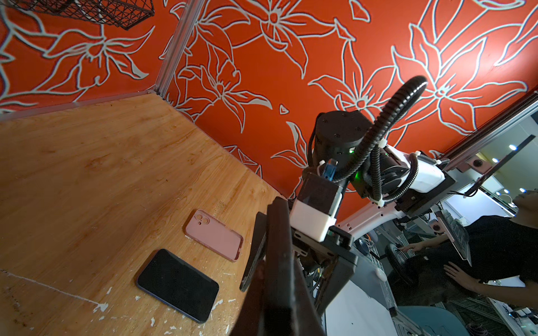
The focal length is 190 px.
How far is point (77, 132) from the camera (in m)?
0.433
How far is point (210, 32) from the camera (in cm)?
67.1
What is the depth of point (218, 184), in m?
0.614
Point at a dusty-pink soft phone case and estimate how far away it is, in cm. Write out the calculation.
Location: (206, 230)
Edge pixels: (190, 220), (240, 250)
Apparent size = √((240 − 190)² + (250 − 220)²) = 58 px
Actual size ≈ 15.0 cm
Distance = focal length × actual size ÷ apparent size = 190 × 15.0 ÷ 58 = 49.1 cm
